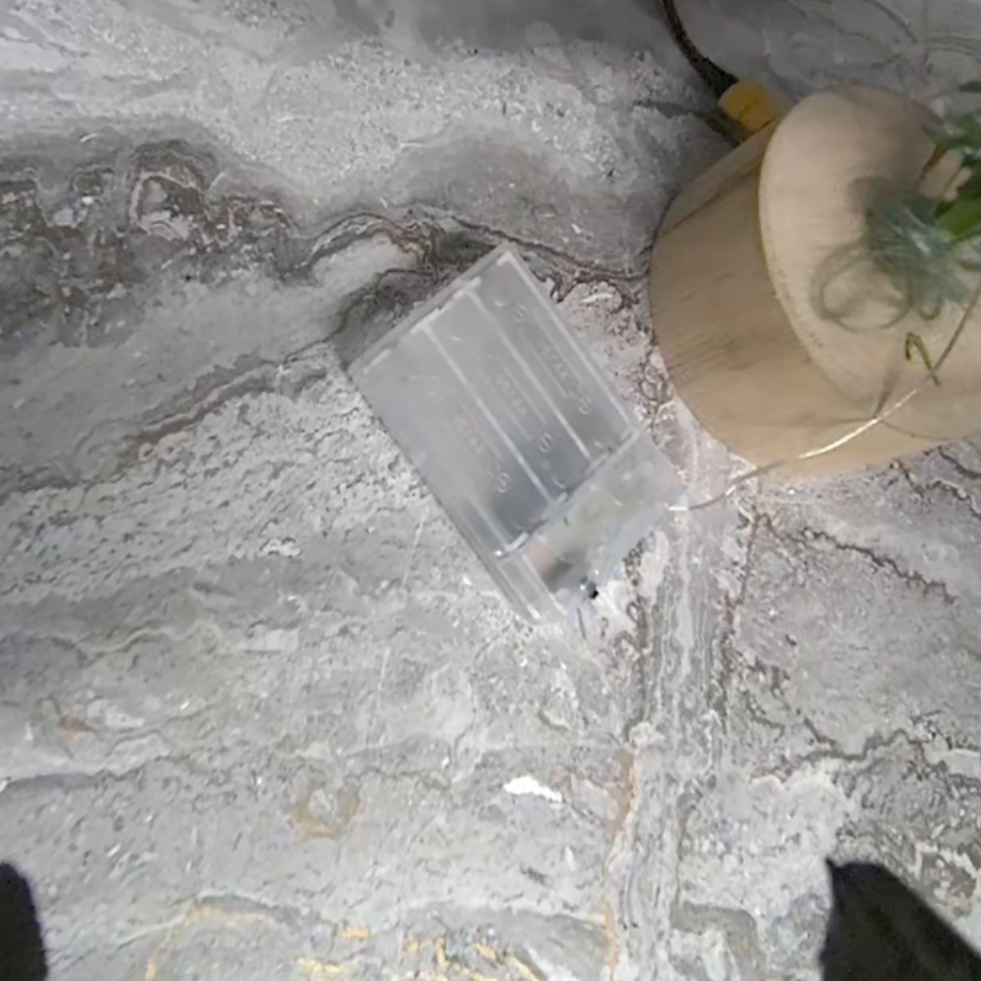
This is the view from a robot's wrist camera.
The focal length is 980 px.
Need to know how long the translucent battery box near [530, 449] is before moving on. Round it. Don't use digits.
Eight centimetres.
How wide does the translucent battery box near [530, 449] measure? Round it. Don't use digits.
Five centimetres.
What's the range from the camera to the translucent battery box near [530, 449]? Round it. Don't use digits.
Twenty-four centimetres.
